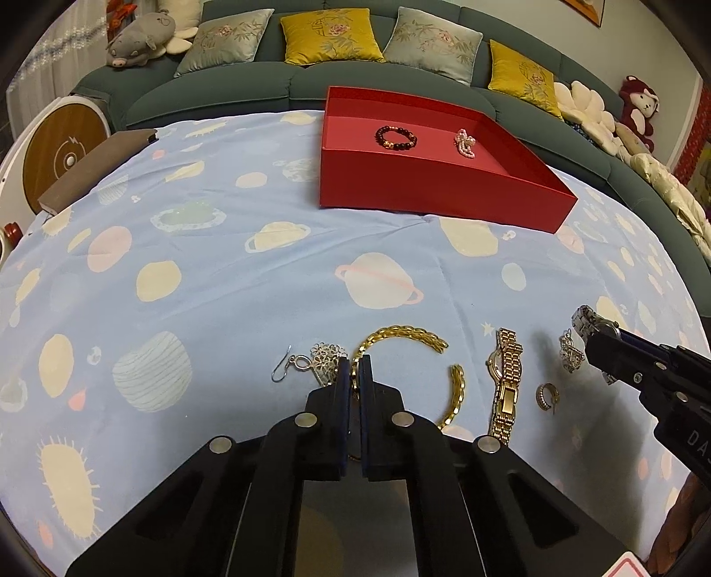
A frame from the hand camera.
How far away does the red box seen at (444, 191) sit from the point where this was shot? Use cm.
Around 19.0 centimeters
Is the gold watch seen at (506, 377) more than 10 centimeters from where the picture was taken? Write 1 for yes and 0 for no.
1
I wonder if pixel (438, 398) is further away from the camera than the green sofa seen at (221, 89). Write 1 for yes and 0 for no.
0
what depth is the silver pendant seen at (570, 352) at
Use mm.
Around 148 millimeters
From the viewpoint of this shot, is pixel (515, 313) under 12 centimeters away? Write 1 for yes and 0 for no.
0
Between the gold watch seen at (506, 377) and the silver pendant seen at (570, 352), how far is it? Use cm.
Around 6.8 centimeters
